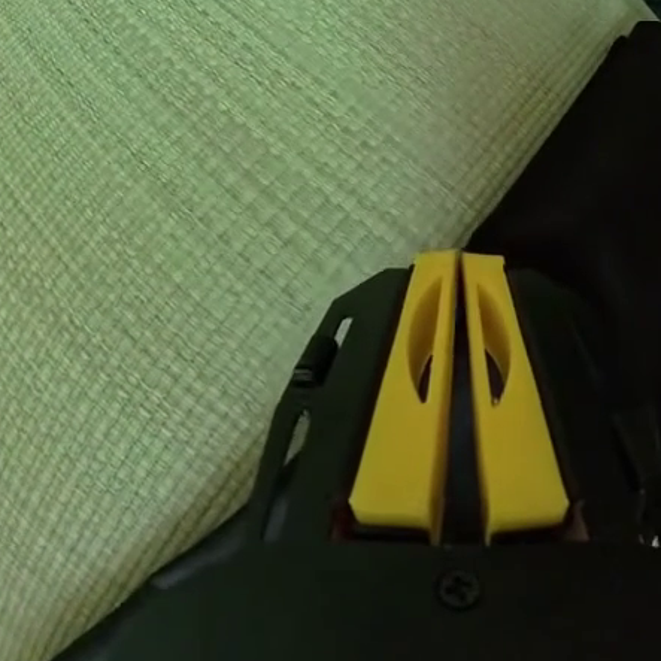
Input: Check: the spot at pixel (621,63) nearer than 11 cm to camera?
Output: no
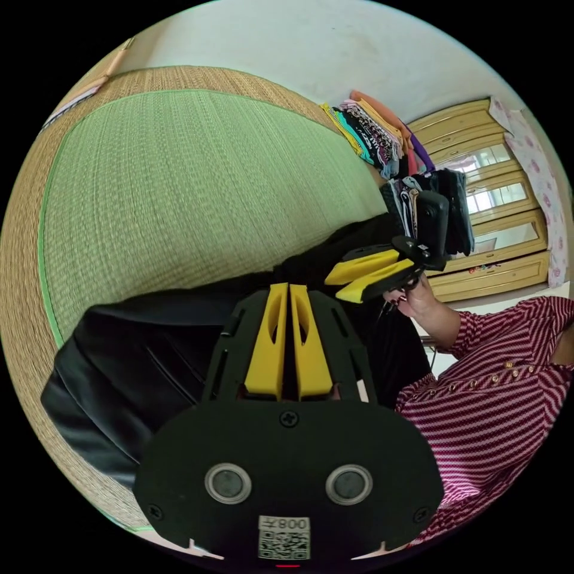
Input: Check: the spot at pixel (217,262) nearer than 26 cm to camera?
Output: yes
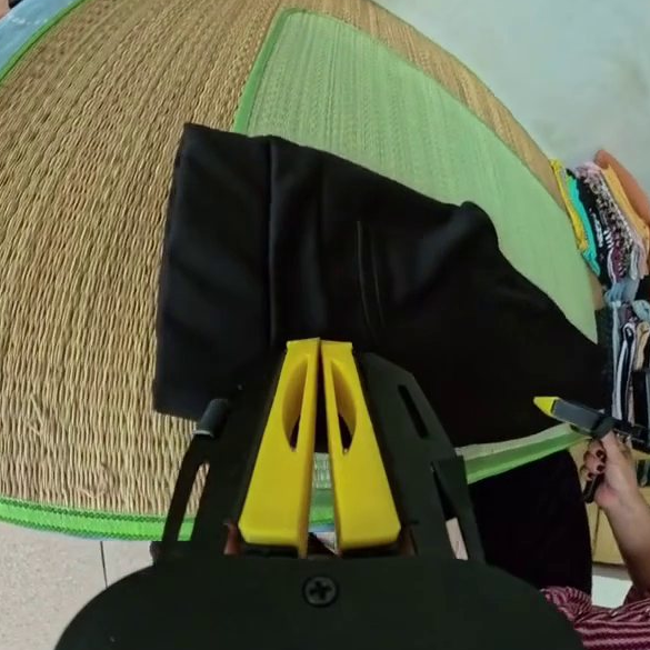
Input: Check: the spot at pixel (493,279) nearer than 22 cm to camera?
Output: no
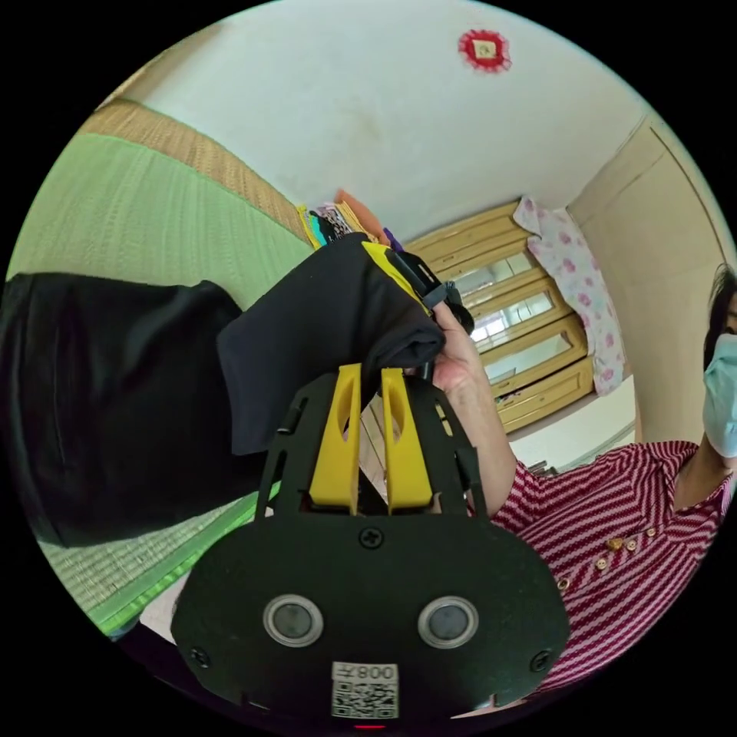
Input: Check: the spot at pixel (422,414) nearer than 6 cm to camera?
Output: no
